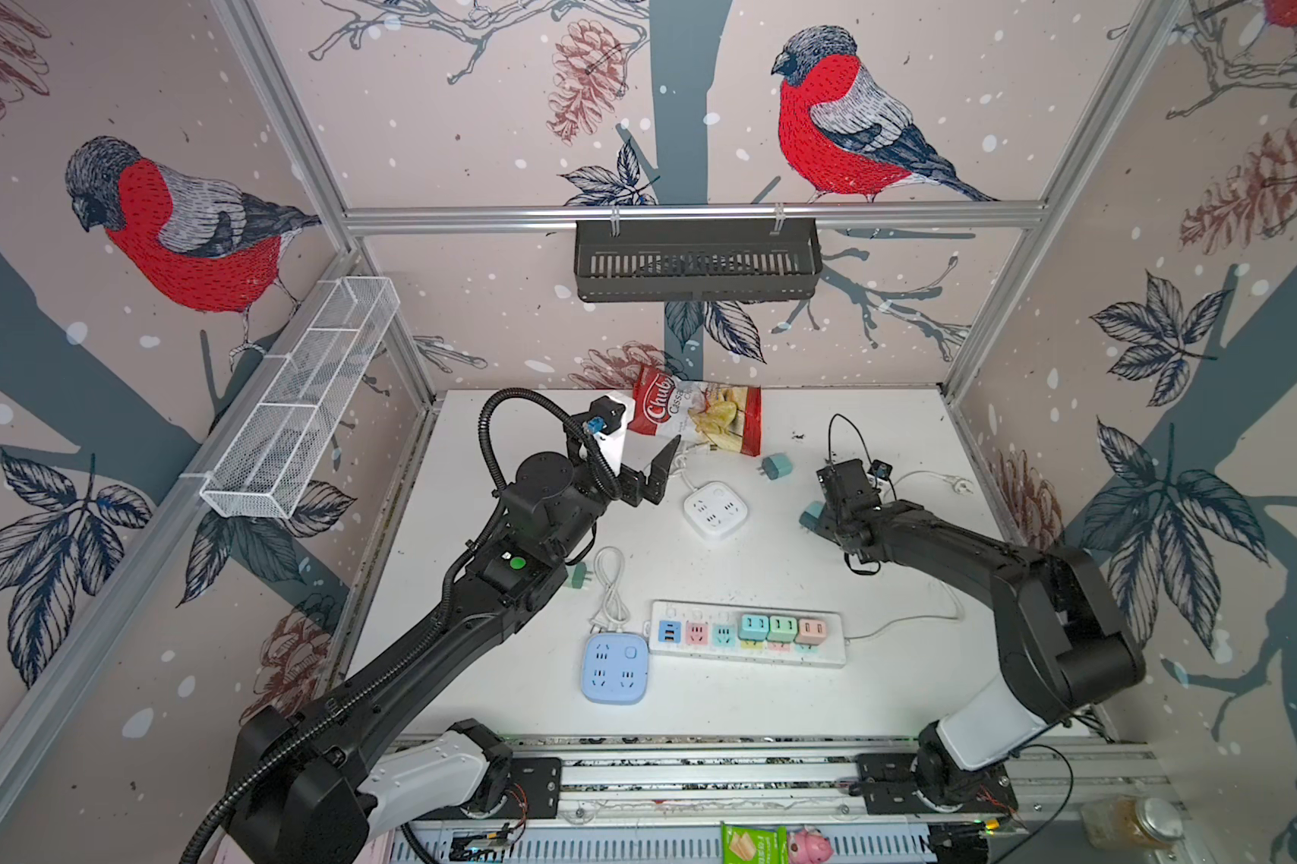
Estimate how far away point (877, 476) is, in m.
0.855
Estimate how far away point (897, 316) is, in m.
1.136
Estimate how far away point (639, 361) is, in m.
1.228
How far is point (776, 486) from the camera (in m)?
1.060
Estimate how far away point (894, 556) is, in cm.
65.7
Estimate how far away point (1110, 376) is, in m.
0.797
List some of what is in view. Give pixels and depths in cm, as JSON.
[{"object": "green charger plug", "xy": [782, 629], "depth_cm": 81.9}, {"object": "pink charger plug", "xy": [812, 631], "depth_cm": 81.8}, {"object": "blue strip coiled cable", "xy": [615, 610], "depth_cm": 90.3}]
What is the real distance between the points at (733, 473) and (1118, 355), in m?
0.617
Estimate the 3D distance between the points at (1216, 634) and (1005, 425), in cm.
51.4
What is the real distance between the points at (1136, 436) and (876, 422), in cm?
45.8
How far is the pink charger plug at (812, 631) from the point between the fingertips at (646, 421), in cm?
40.6
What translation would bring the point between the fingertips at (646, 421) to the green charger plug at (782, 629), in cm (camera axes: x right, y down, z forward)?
19.9, 30.5, 10.7
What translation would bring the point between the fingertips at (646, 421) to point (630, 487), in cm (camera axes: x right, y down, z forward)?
-1.7, 7.9, -7.0
